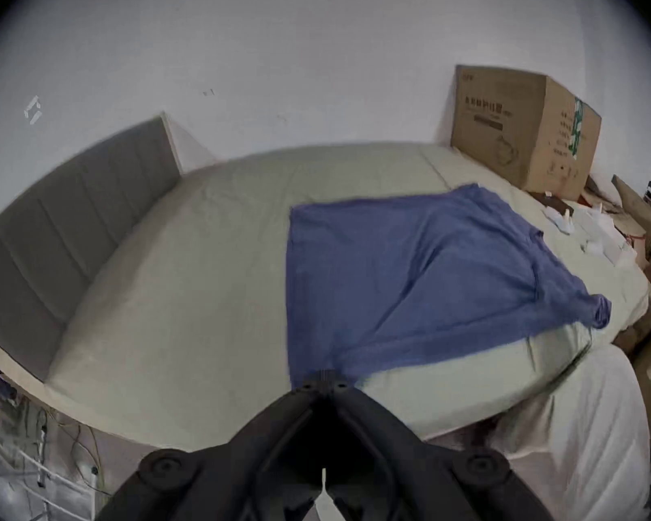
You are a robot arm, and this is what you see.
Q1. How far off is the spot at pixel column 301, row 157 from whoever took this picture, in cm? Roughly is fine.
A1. roughly 95 cm

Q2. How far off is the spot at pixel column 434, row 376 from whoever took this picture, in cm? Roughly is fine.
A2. roughly 24 cm

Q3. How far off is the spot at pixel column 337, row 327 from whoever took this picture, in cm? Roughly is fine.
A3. roughly 31 cm

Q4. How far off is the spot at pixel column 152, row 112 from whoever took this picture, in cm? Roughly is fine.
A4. roughly 81 cm

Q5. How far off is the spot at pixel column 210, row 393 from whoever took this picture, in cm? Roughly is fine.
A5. roughly 24 cm

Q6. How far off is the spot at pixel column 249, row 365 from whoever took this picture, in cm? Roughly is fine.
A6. roughly 27 cm

